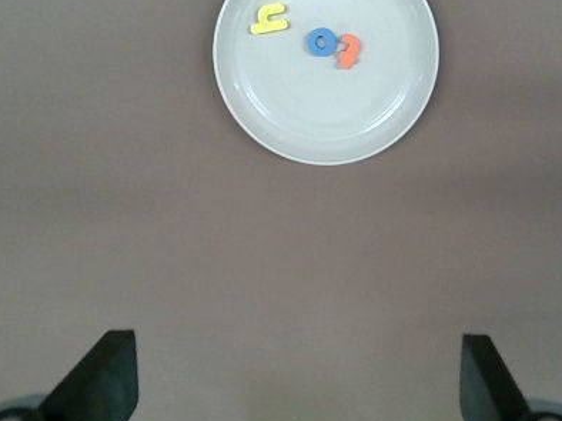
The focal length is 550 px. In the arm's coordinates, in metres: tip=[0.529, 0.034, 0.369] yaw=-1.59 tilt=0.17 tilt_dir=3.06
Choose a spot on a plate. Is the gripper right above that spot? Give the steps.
Plate: pixel (313, 110)
Where the gripper would land: (328, 96)
Gap right in the picture ≈ -0.015 m
Gap up in the picture ≈ -0.012 m
Picture right, in the arm's axes = (cos(yaw), sin(yaw)) = (cos(-1.59), sin(-1.59)) = (-0.019, -1.000)
Picture up, in the arm's axes = (-sin(yaw), cos(yaw)) = (1.000, -0.019)
Move = gap right × picture right + gap up × picture up = -0.015 × (-0.019, -1.000) + (-0.012) × (1.000, -0.019) = (-0.012, 0.015) m
New position = tip + move = (0.529, 0.034) + (-0.012, 0.015) = (0.517, 0.049) m
Length of the move = √((-0.012)² + 0.015²) = 0.019 m
Lined up (within 0.02 m)? 0.019 < 0.02, so yes
